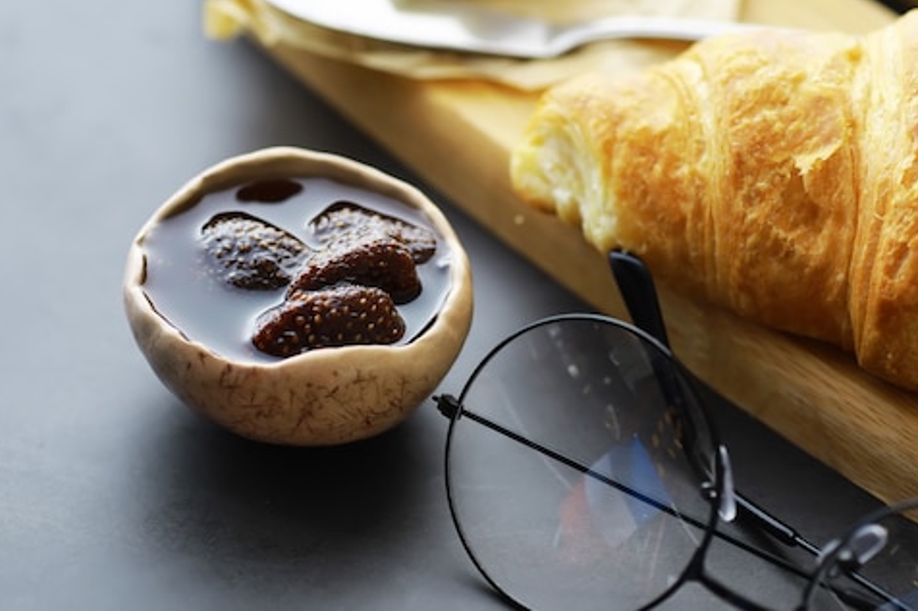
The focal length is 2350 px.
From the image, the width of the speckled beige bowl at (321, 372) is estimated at 6.2 cm.
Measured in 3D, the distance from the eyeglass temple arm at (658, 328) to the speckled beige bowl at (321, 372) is 7.4 cm.
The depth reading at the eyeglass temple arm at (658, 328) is 46.6 cm.
